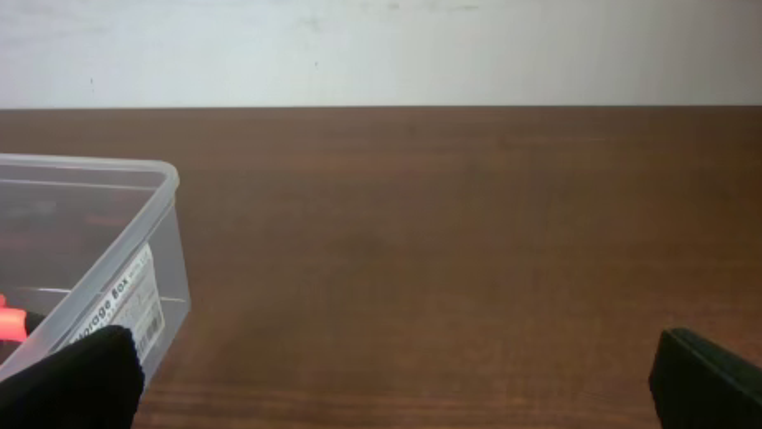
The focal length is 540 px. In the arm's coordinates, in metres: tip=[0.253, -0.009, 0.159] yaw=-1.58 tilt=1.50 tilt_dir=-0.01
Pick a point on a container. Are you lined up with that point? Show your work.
Container: pixel (119, 177)
Where the gripper would land if lowered vertically: below the image
Gap right in the image ≈ -0.160 m
Gap up in the image ≈ 0.195 m
Image right, in the arm's axes = (cos(yaw), sin(yaw)) = (cos(-1.58), sin(-1.58)) = (-0.009, -1.000)
Image up, in the arm's axes = (-sin(yaw), cos(yaw)) = (1.000, -0.009)
Move = gap right × image right + gap up × image up = -0.160 × (-0.009, -1.000) + 0.195 × (1.000, -0.009) = (0.196, 0.158) m
Goal = tip + move = (0.253, -0.009) + (0.196, 0.158) = (0.449, 0.149) m
Length of the move = √(0.196² + 0.158²) = 0.252 m
Lined up (within 0.02 m)? 0.252 ≥ 0.02, so no
